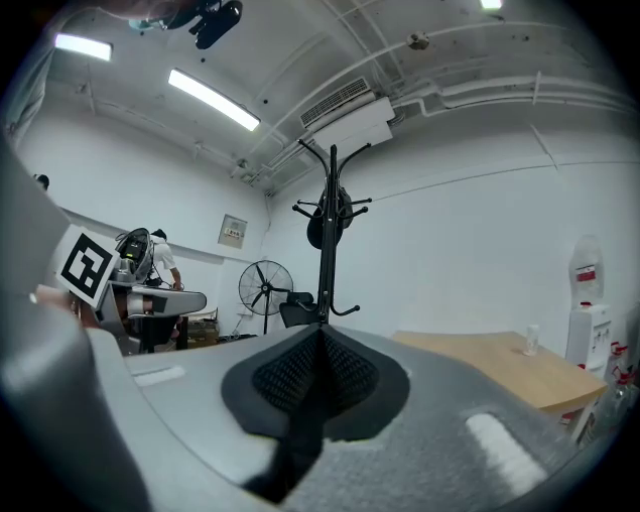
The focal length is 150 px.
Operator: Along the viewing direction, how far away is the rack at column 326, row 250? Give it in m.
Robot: 0.49 m
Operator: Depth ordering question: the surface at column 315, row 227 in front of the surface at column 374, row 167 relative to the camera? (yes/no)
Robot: yes
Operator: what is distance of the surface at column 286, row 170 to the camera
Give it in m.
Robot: 2.51 m
